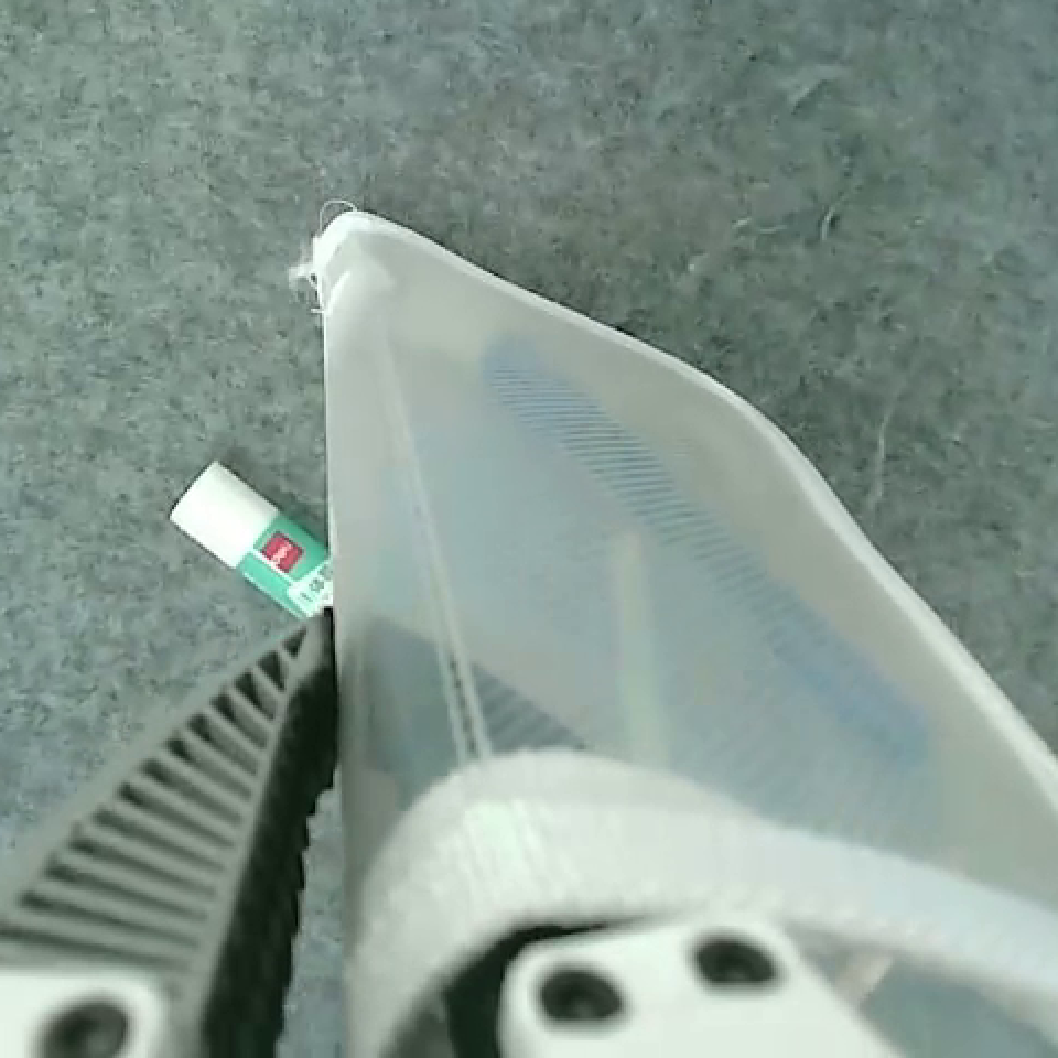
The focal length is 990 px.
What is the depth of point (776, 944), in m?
0.07
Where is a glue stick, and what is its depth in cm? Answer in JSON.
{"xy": [254, 543], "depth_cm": 25.4}
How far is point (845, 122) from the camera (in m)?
0.28
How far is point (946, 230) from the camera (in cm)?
28.9
